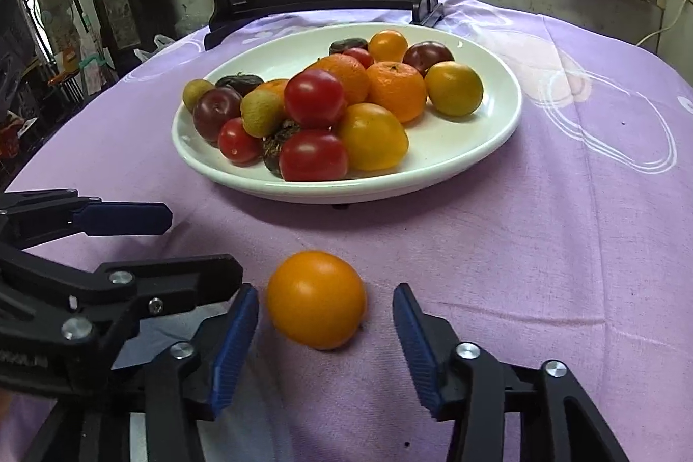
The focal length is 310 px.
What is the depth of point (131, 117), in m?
0.313
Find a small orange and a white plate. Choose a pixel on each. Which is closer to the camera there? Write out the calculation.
Small orange: pixel (316, 299), depth: about 10.3 cm
White plate: pixel (487, 148), depth: about 13.1 cm
Comparison: 10.3 < 13.1
Closer to the camera: small orange
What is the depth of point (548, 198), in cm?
14.5
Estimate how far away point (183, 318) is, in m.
0.139
